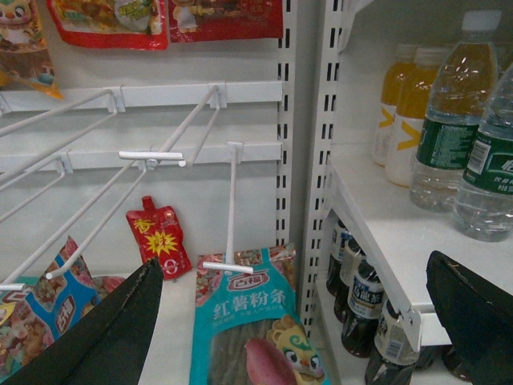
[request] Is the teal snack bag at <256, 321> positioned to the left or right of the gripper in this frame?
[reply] left
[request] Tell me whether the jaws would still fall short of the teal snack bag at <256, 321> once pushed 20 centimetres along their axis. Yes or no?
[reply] yes
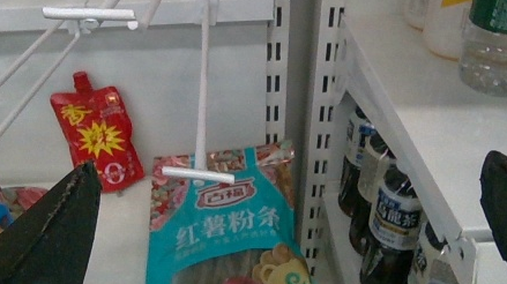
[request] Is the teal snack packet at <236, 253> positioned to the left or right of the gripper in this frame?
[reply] left
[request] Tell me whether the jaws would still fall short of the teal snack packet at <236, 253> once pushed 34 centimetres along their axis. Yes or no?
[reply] no
